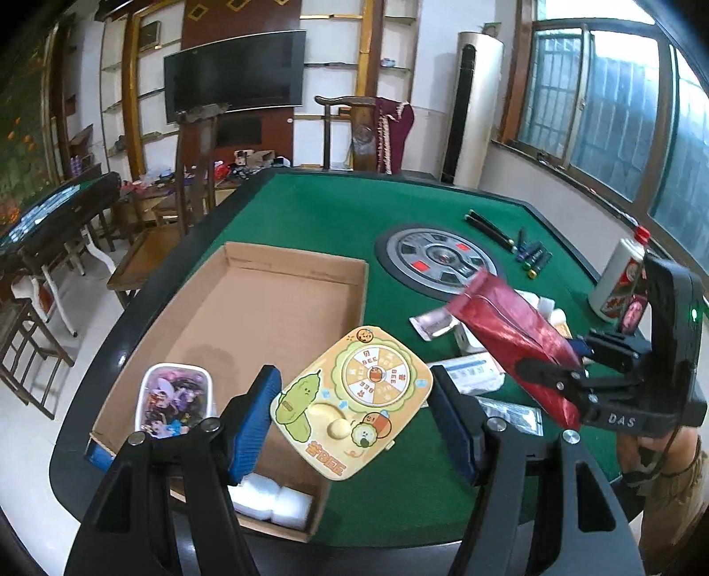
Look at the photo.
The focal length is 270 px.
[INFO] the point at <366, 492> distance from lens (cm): 17.3
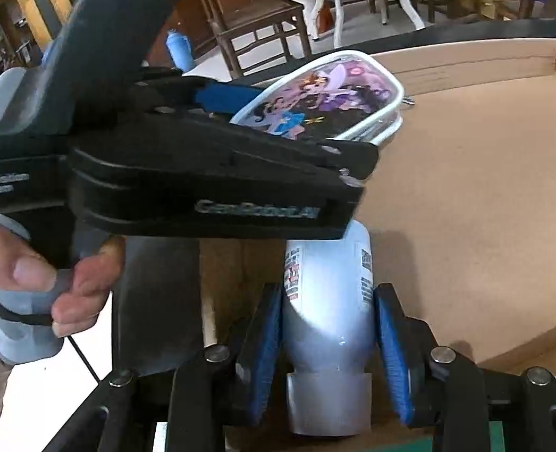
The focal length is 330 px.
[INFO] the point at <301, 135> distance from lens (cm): 15.8
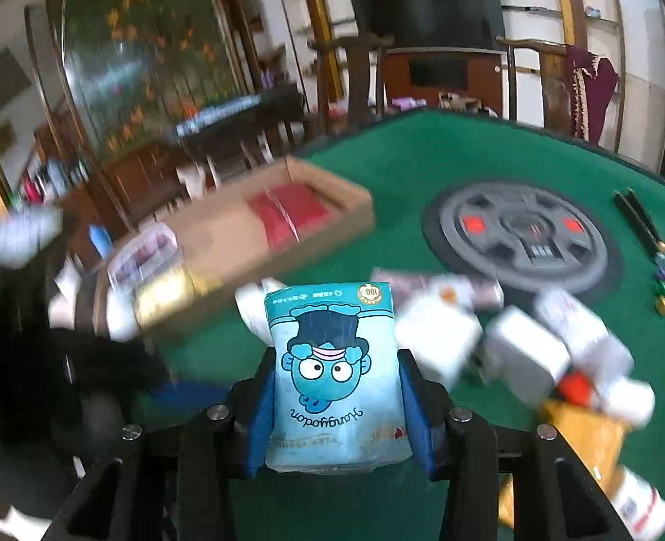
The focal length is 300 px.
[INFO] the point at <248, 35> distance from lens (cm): 253.8
